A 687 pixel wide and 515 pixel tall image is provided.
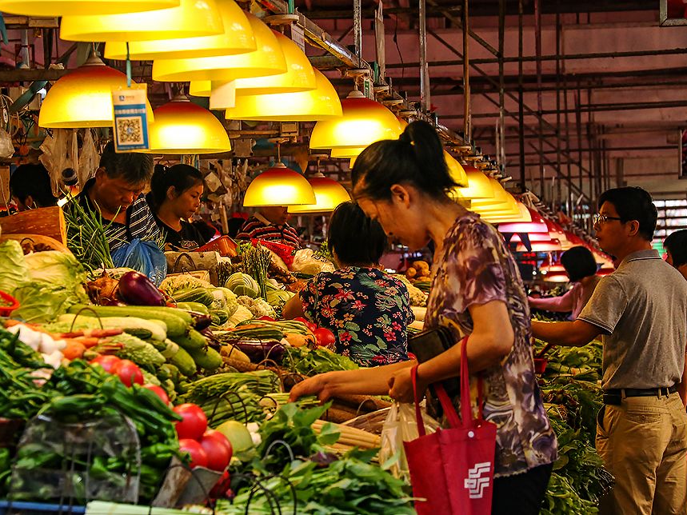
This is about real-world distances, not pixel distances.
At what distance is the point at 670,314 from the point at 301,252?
3.48 m

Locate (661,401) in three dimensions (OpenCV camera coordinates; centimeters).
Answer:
(157, 71, 512)

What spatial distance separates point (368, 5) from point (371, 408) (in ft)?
31.7

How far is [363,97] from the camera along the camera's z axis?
5062 mm

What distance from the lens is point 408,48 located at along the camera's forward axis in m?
14.0

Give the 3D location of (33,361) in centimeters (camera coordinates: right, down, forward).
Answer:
(-74, 25, 246)

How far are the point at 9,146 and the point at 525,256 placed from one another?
14180 millimetres

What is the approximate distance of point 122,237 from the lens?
5.52m

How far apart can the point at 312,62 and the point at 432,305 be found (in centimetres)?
198

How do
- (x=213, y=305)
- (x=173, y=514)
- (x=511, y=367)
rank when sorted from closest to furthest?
(x=173, y=514)
(x=511, y=367)
(x=213, y=305)

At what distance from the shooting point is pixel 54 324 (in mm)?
3095

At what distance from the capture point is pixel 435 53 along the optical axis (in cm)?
1415

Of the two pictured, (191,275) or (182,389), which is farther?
(191,275)

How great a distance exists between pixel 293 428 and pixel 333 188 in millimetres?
5461

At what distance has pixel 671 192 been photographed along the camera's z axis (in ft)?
91.0

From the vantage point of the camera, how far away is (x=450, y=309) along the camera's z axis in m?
3.06

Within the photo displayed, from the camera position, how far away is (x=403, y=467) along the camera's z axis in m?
3.13

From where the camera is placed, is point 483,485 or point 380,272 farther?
point 380,272

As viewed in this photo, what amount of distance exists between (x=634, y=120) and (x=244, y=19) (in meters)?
16.7

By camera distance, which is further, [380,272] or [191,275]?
[191,275]

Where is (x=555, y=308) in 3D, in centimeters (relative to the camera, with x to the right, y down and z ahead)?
(222, 53, 1081)

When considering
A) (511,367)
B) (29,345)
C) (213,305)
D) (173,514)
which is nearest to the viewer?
(173,514)

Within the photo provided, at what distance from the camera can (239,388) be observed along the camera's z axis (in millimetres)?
3355
